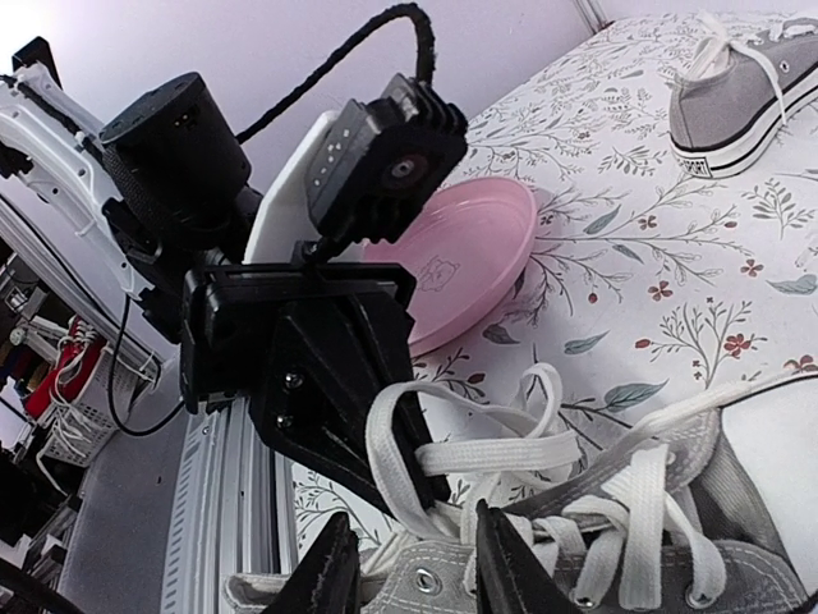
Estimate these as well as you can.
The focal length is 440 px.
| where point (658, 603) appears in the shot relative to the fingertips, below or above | below |
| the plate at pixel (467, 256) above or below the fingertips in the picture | above |
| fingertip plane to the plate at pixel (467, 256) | 26.8 cm |
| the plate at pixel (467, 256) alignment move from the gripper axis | 4.5 cm right / 2.6 cm down |
